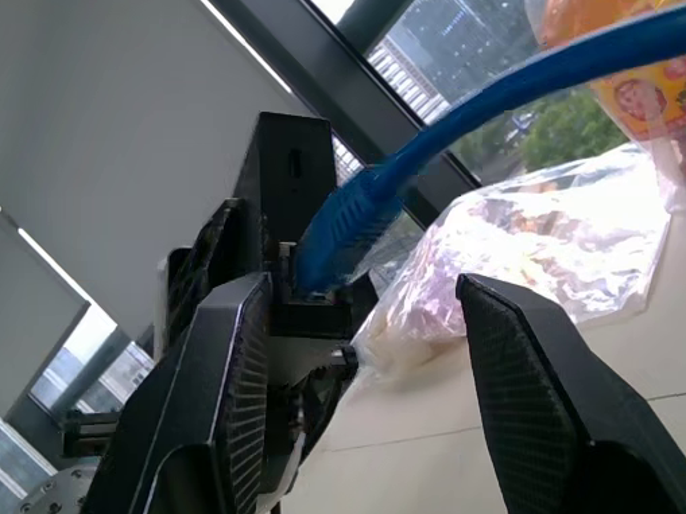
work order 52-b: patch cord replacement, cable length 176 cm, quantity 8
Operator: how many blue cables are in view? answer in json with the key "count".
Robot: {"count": 1}
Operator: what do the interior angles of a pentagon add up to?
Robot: the interior angles of a pentagon add up to 540 degrees.
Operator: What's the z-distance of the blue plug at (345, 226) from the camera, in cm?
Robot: Roughly 8.7 cm.
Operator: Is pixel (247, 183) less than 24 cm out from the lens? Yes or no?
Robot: yes
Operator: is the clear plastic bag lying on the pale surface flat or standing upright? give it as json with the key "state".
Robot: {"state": "lying flat"}
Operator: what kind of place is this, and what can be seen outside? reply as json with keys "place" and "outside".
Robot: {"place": "indoor room with large windows", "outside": "buildings and green trees"}
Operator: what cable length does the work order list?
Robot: 176 cm
